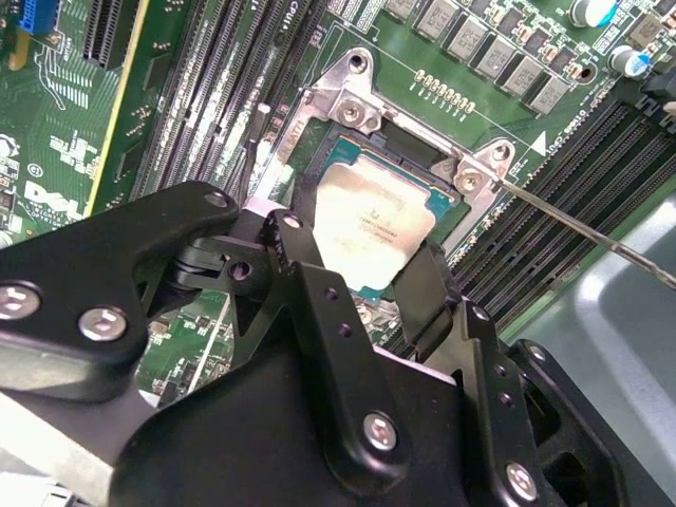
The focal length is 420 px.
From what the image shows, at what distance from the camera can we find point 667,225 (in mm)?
150

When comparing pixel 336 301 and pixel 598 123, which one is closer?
pixel 336 301

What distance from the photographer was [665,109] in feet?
0.391

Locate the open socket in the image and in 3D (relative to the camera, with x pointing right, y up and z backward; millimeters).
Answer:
[349,106], at (4, 45, -130)

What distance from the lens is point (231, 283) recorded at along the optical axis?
0.342 feet

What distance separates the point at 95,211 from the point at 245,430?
93 millimetres

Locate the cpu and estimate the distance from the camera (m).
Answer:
(370, 217), 0.148 m

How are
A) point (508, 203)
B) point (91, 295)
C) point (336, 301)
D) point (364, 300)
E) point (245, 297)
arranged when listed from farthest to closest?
point (364, 300) → point (508, 203) → point (245, 297) → point (336, 301) → point (91, 295)

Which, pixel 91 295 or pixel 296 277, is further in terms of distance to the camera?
pixel 296 277

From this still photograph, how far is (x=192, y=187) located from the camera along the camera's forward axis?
0.105 m

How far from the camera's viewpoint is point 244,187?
0.489ft

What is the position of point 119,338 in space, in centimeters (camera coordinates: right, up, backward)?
(-3.1, -1.3, -6.0)

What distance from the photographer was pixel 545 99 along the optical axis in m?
0.127

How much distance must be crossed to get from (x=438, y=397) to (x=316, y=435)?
3.2cm

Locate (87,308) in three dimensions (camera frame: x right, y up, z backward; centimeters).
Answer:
(-3.7, -0.9, -6.2)

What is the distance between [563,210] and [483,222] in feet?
0.093

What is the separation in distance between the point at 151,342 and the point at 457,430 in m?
0.162

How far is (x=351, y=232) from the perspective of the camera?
0.494 feet

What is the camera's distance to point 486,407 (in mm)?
80
